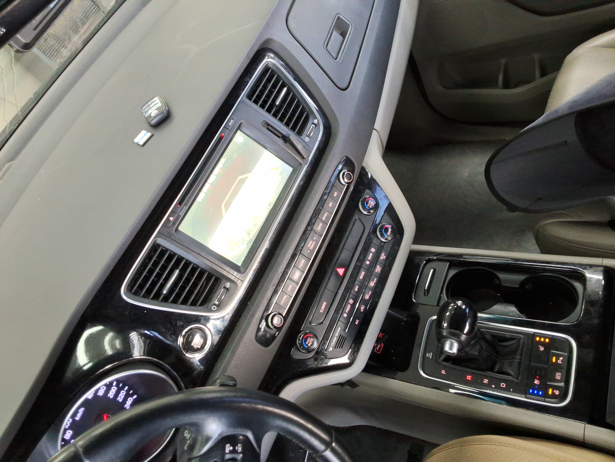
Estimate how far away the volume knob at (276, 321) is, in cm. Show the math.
Edges: (266, 320), (284, 320)
Physical span ≈ 2.7 cm
Span in pixels = 284 - 266 = 18 px
Focal length ≈ 500 px
Distance from the camera = focal length * physical span / span in pixels = 500 * 2.7 / 18 = 75.0 cm
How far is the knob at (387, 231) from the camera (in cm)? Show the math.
Edges: (386, 222), (386, 242)
Physical span ≈ 3.4 cm
Span in pixels = 242 - 222 = 20 px
Distance from the camera = focal length * physical span / span in pixels = 500 * 3.4 / 20 = 85.0 cm
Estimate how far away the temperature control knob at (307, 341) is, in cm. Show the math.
Edges: (306, 330), (306, 353)
Physical span ≈ 3.5 cm
Span in pixels = 353 - 330 = 23 px
Distance from the camera = focal length * physical span / span in pixels = 500 * 3.5 / 23 = 76.1 cm
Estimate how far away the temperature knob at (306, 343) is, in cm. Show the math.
Edges: (307, 330), (307, 352)
Physical span ≈ 3.4 cm
Span in pixels = 352 - 330 = 22 px
Distance from the camera = focal length * physical span / span in pixels = 500 * 3.4 / 22 = 77.3 cm
